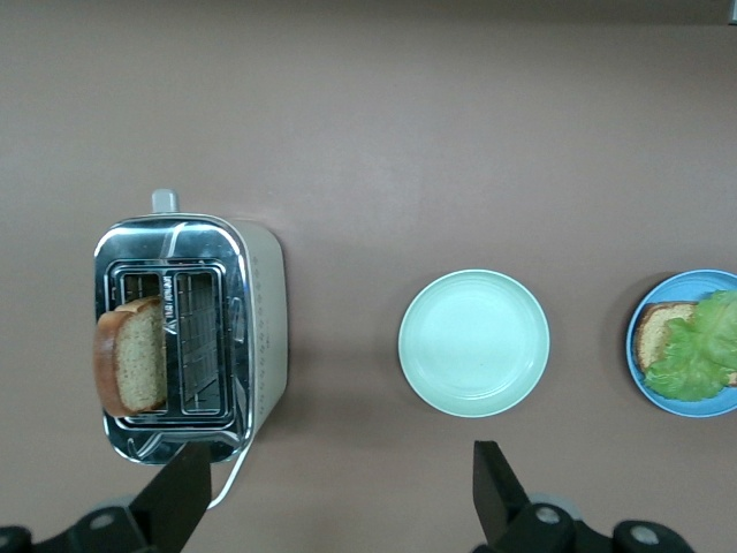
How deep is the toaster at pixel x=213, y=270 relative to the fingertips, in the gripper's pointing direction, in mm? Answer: 261 millimeters in the pointing direction.
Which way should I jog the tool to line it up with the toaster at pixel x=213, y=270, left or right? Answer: left
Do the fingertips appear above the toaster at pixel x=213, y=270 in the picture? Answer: No.
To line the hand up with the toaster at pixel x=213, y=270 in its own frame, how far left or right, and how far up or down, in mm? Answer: Move 140 millimeters to the left and 51 millimeters up.
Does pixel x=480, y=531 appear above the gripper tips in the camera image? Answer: No.
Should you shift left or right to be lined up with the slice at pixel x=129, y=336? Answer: From what I can see, left.
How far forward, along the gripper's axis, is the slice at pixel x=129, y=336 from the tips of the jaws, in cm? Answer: Approx. 23.5 centimeters.
